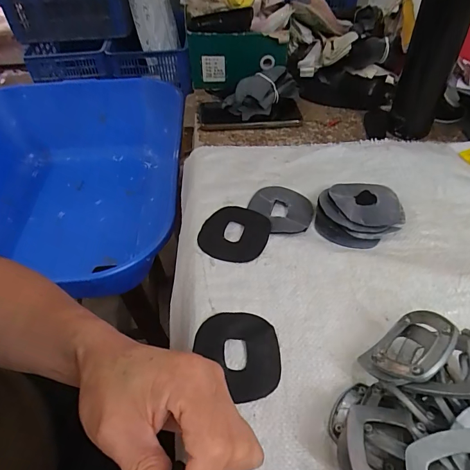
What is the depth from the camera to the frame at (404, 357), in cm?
29.2
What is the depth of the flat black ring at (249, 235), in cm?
42.1
